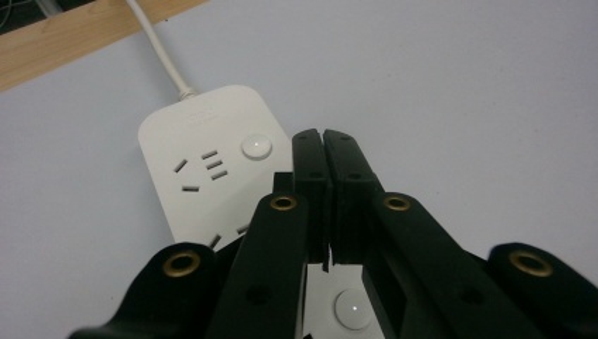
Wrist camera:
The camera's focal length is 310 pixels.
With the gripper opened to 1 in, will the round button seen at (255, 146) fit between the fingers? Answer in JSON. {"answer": true}
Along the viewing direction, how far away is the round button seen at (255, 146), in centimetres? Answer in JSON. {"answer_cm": 14.8}
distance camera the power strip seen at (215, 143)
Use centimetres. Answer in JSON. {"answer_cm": 15.0}
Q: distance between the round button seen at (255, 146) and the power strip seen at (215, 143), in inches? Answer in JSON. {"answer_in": 0.8}
